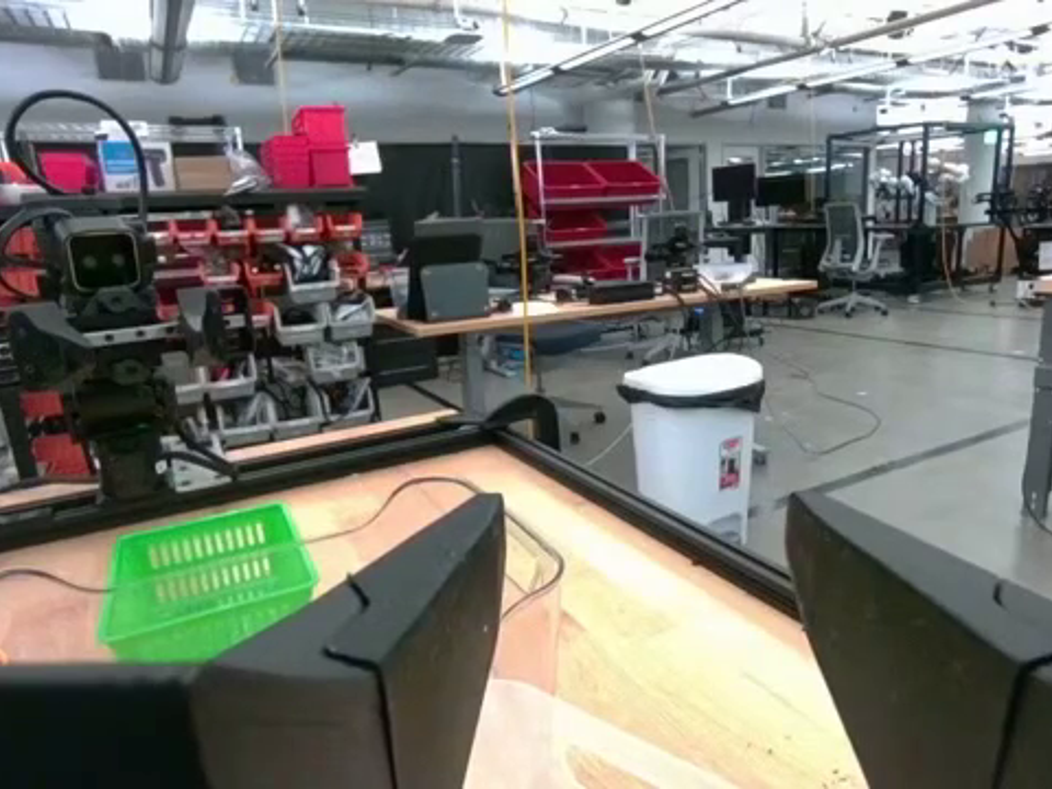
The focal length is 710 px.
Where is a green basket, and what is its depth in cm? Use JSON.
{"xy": [213, 577], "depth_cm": 51.4}
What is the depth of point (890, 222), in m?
5.403
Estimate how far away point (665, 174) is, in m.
5.409
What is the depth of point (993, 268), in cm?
559.4
